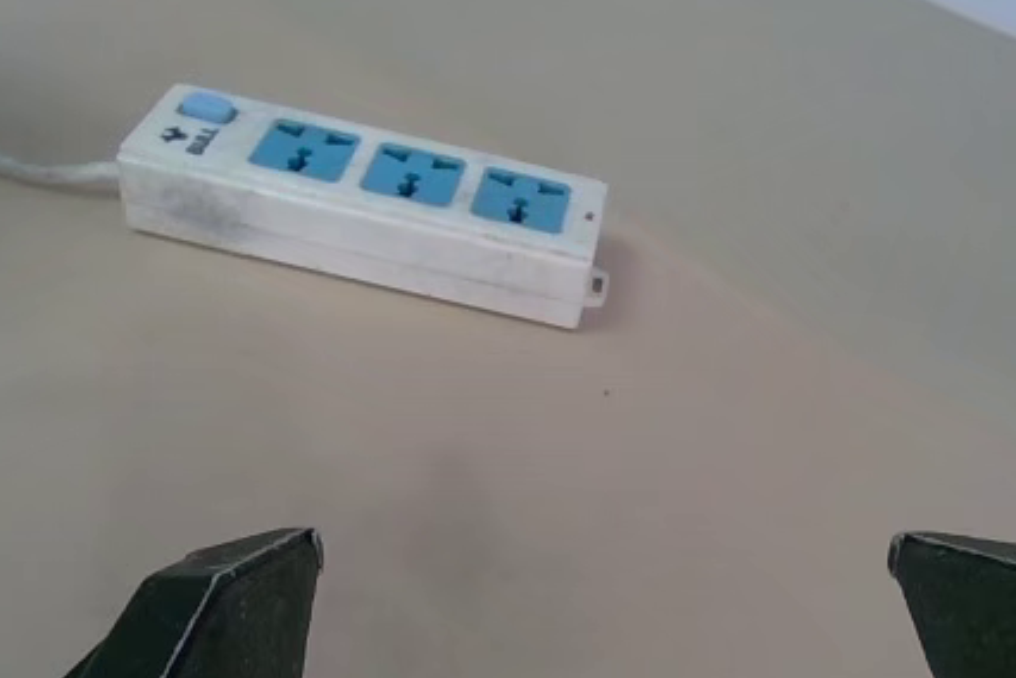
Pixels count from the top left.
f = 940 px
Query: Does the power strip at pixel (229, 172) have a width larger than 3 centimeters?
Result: yes
